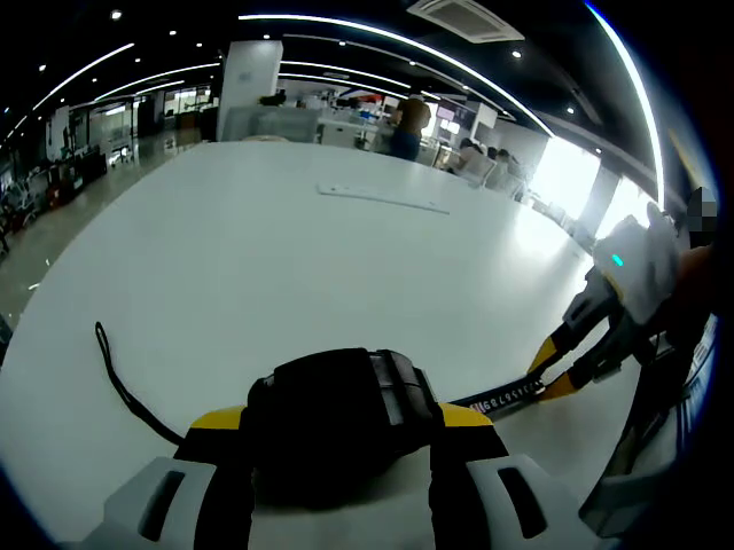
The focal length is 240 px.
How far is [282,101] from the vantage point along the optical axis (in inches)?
98.65

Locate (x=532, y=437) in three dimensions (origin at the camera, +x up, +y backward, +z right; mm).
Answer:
(-133, -145, 162)

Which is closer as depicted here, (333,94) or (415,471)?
(415,471)

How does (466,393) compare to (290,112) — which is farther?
(290,112)

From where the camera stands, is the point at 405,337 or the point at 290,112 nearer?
the point at 405,337

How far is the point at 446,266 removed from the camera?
0.32 metres

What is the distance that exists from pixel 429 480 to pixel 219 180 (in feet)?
1.79

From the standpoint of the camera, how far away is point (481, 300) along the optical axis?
0.912 feet

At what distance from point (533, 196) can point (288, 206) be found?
5425 millimetres

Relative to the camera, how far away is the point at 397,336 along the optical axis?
0.21 metres

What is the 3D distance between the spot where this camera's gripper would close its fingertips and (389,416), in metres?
0.05

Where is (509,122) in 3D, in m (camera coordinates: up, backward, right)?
(4.214, -4.046, 3.916)

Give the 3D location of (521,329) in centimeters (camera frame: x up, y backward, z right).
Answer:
(-5.0, -25.4, 21.4)

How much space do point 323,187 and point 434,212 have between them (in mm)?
236

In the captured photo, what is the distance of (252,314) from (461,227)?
437 mm

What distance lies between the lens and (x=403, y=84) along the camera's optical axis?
4.24m

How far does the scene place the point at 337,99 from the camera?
4342 mm

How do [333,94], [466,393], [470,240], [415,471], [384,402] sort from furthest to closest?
[333,94]
[470,240]
[466,393]
[415,471]
[384,402]

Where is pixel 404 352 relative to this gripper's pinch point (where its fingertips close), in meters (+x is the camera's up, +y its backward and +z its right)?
(0.006, -0.080, 0.039)

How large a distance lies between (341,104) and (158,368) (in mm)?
6049

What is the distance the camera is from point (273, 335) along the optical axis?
180 millimetres

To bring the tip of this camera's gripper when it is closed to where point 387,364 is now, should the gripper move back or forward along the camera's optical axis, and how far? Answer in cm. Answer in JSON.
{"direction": "back", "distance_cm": 3.3}

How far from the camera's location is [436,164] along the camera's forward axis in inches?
122.43

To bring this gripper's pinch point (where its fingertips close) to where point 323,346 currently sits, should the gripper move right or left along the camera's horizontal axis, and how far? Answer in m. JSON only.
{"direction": "left", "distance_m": 0.026}

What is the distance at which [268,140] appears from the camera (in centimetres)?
80.4

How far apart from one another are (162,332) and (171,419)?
0.07 m

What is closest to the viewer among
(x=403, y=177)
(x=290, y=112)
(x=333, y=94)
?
(x=403, y=177)
